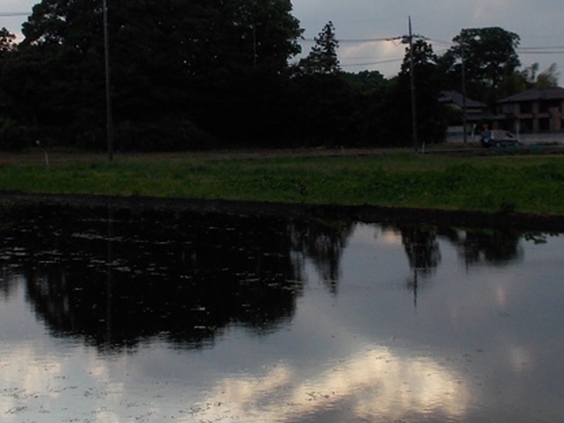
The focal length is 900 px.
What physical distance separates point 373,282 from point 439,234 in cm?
549

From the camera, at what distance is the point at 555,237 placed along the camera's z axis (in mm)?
16144

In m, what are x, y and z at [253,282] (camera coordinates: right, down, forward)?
(-0.37, 0.92, 12.15)

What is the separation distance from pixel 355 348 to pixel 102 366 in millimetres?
2263

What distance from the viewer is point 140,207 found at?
2454cm

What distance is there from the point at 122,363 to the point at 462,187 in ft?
57.2

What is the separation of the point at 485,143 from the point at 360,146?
10.8 meters

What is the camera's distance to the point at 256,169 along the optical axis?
3702 centimetres

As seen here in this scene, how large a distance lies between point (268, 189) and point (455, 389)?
1953 cm

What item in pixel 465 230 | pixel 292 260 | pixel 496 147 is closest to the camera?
pixel 292 260

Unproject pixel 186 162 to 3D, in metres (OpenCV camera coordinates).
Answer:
(-4.62, -2.42, 43.90)

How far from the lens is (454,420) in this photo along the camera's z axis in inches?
250

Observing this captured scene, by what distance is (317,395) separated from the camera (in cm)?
702

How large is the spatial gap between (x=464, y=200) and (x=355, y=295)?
10.3 metres

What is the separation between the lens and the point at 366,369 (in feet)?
25.3

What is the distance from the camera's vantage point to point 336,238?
16872 mm

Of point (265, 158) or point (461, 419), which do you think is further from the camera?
point (265, 158)

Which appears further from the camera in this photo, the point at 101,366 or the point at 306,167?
the point at 306,167

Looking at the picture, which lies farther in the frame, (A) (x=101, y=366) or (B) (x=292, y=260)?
(B) (x=292, y=260)

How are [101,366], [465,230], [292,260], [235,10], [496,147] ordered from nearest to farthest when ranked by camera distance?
[101,366] → [292,260] → [465,230] → [496,147] → [235,10]

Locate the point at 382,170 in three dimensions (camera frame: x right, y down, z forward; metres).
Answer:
(3.70, -1.52, 32.88)

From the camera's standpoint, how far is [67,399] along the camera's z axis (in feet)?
23.4

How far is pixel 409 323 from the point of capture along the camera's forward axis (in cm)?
943
